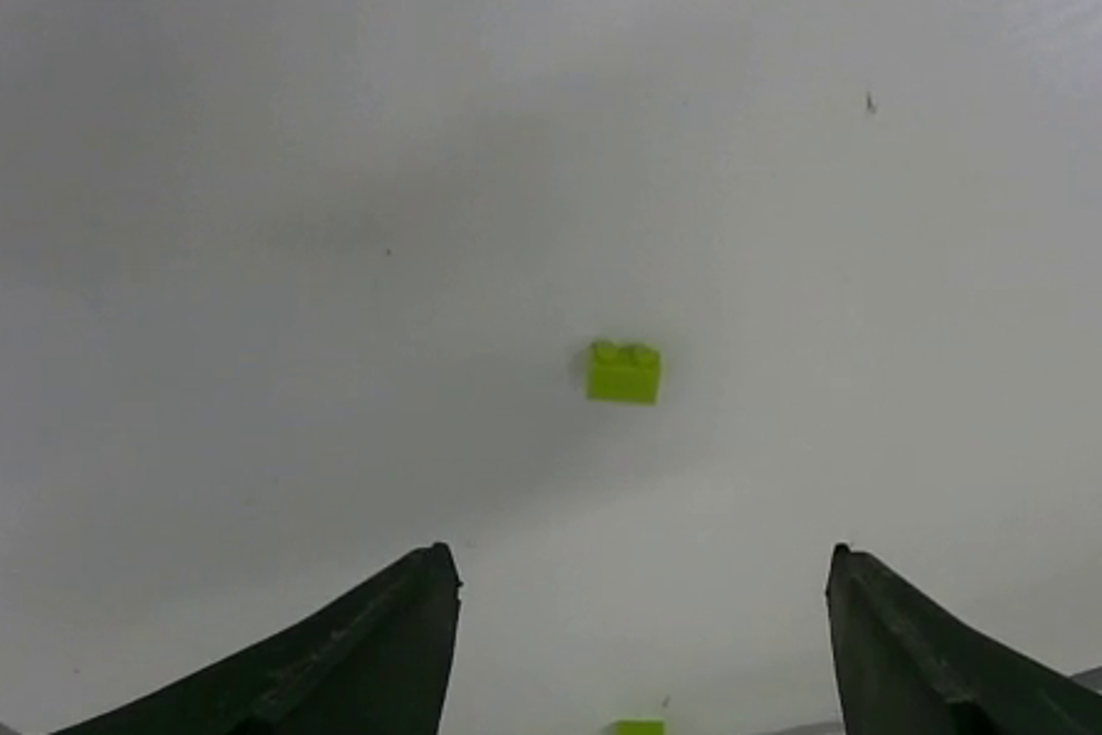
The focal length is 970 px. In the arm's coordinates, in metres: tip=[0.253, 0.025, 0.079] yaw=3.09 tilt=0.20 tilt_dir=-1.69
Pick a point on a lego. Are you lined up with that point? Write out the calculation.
Lego: at (627, 371)
Going straight down, the gripper lands at: (643, 312)
Error right in the image ~ -0.003 m
Error up in the image ~ -0.011 m
Image right, in the arm's axes = (cos(yaw), sin(yaw)) = (cos(3.09), sin(3.09)) = (-0.999, 0.052)
Image up, in the arm's axes = (-sin(yaw), cos(yaw)) = (-0.052, -0.999)
Move = error right * image right + error up * image up = -0.003 * (-0.999, 0.052) + (-0.011) * (-0.052, -0.999) = (0.004, 0.011) m
Target = tip + move = (0.253, 0.025) + (0.004, 0.011) = (0.257, 0.036) m
Distance to move = sqrt(0.004**2 + 0.011**2) = 0.012 m
Lined up (within 0.02 m)? 0.012 < 0.02, so yes
